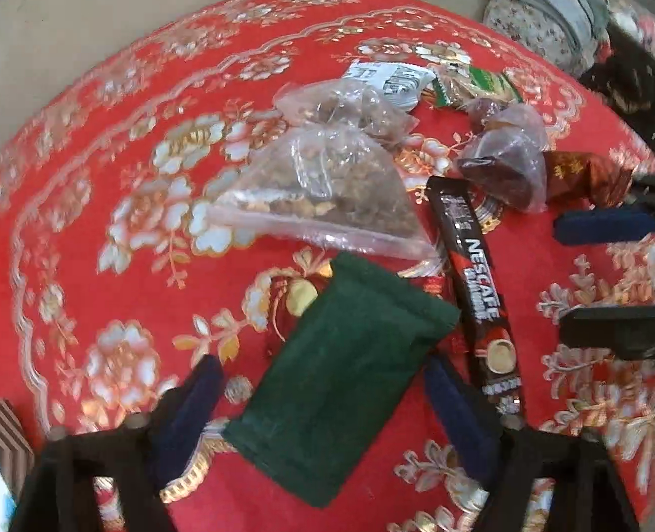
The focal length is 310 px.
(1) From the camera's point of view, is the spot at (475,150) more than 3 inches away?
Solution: Yes
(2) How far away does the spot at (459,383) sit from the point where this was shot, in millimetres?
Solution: 88 millimetres
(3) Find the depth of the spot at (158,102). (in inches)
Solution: 8.6 inches
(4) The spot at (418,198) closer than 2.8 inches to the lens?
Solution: No
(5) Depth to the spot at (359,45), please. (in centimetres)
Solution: 24.2 centimetres
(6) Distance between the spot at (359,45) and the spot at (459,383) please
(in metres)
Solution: 0.297 metres
